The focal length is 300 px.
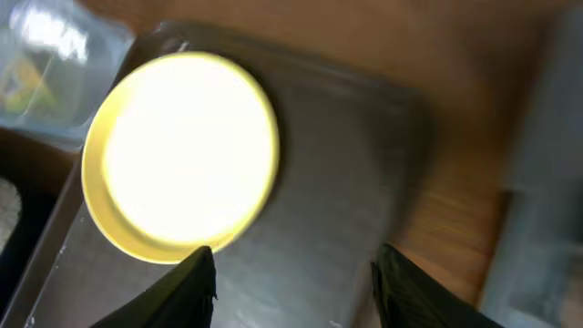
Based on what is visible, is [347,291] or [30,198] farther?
[30,198]

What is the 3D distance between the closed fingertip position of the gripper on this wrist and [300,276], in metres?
0.16

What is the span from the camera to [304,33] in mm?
279

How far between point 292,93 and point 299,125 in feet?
0.10

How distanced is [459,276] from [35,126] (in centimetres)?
43.1

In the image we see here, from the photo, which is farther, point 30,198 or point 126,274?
point 30,198

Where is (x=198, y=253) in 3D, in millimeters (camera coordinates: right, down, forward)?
(-26, 26, 85)

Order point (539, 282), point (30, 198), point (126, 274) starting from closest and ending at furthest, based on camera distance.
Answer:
point (539, 282) → point (126, 274) → point (30, 198)

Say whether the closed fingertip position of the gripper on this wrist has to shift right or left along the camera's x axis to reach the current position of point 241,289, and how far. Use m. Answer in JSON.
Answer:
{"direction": "left", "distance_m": 0.040}

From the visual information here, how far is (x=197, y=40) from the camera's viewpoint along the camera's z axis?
0.30 m

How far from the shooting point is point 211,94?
0.27m

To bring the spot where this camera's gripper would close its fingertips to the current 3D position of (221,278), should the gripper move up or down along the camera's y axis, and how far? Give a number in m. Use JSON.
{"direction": "down", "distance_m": 0.065}

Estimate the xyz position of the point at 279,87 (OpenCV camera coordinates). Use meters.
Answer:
(-0.009, -0.070, 0.273)

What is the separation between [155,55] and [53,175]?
164mm

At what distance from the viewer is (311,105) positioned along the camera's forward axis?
26.4 cm

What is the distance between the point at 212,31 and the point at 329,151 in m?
0.17

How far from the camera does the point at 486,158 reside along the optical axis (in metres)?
0.23

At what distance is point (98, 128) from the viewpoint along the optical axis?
0.929ft

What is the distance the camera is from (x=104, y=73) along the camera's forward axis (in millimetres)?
311

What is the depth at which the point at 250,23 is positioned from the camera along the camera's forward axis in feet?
0.96

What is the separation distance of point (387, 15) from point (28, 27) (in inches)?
15.74

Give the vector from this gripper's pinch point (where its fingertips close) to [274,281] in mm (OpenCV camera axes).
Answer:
(-12, 64, 150)

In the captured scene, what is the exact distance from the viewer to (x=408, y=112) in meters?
0.25

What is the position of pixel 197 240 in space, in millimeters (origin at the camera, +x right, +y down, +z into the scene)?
(-81, 68, 260)

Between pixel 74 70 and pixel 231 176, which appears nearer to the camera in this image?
pixel 231 176

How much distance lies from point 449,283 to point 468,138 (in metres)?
0.11

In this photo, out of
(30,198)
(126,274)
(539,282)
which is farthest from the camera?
(30,198)
